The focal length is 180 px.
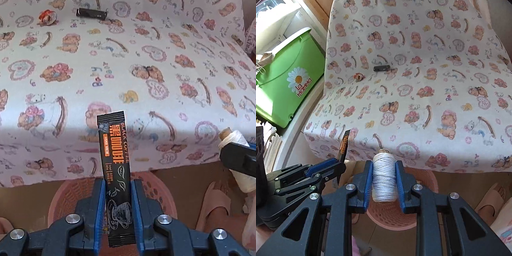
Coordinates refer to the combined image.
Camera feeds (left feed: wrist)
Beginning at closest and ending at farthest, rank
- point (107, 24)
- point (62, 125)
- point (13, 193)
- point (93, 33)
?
point (62, 125) < point (93, 33) < point (107, 24) < point (13, 193)

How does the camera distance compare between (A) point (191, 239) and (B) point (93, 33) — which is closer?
(A) point (191, 239)

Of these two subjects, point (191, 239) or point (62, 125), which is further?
point (62, 125)

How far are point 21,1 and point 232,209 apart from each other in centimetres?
85.5

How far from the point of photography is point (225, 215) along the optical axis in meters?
0.483

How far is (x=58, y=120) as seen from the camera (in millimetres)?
144

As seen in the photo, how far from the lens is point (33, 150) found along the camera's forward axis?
0.600 feet

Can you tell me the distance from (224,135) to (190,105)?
0.065 m

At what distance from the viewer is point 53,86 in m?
0.162

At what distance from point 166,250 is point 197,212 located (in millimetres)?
583

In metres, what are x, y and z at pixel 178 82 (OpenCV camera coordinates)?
(0.060, -0.054, 0.206)

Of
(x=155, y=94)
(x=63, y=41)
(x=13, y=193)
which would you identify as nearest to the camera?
(x=155, y=94)

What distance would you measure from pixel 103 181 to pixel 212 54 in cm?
28.0

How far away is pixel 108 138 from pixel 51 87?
0.266ft

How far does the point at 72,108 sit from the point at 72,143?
0.031 m

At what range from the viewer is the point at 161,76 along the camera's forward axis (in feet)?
0.669

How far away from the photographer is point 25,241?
0.184ft

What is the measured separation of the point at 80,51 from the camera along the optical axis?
0.200 m

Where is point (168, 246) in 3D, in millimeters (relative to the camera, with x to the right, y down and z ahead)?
(17, 47, 62)

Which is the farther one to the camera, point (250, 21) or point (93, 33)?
point (250, 21)

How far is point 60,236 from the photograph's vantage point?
6.1cm

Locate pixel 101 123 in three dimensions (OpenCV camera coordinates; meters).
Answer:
(-0.020, -0.004, 0.136)

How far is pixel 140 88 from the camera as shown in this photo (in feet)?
0.603
